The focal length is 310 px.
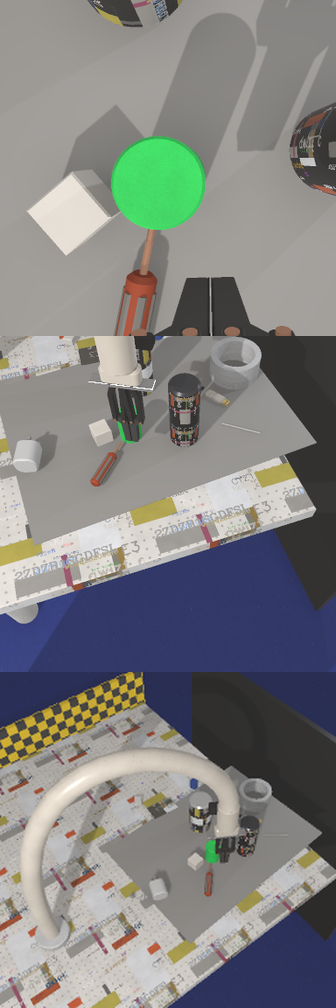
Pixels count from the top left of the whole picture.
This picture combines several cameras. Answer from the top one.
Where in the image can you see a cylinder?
(158, 183)

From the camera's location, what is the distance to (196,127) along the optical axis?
0.20 m

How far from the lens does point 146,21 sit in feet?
0.61

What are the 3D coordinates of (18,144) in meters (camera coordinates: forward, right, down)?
(0.209, -0.091, -0.015)

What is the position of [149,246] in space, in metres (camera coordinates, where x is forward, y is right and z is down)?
(0.189, -0.010, 0.046)

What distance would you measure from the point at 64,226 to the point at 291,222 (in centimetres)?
13.2

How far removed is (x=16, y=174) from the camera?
210mm

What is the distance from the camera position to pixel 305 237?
18.9 centimetres

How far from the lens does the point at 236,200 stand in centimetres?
19.4

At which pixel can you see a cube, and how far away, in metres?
[74, 210], 0.173 metres

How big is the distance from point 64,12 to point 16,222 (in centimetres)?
13.3

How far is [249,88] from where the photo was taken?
0.625 ft

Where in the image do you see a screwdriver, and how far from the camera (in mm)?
(135, 304), 184 mm

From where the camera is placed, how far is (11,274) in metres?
0.21

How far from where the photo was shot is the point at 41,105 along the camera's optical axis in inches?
8.13
